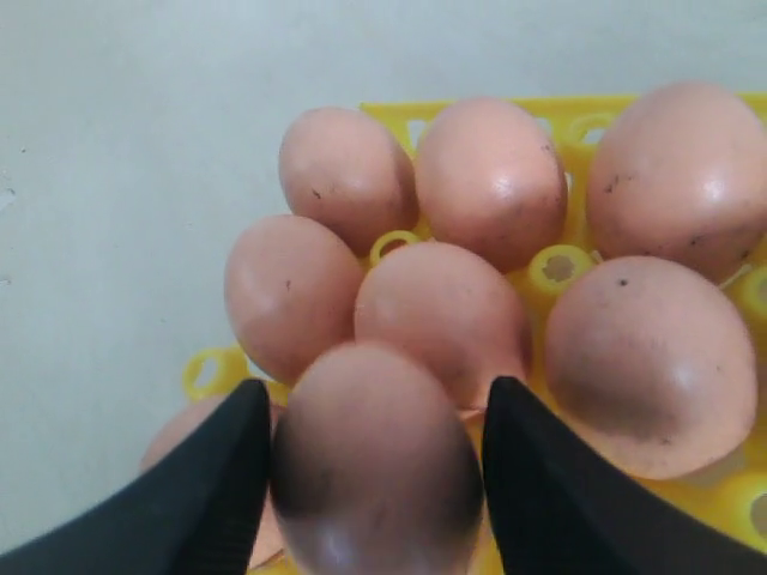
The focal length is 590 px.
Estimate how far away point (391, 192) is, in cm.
18.6
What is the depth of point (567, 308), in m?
0.130
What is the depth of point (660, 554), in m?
0.065
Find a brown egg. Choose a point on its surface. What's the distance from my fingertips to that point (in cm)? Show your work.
Where the fingertips would meet: pixel (378, 420), depth: about 12.0 cm
Brown egg: pixel (378, 461), depth: about 10.0 cm
Forward = object depth - fingertip depth = 10.0 - 12.0 = -2.0 cm
Right of the fingertips: about 0.0 cm
Down from the fingertips: about 0.2 cm
Distance = sqrt(forward^2 + right^2 + down^2) = sqrt((-2.0)^2 + 0.0^2 + 0.2^2) = 2.0 cm
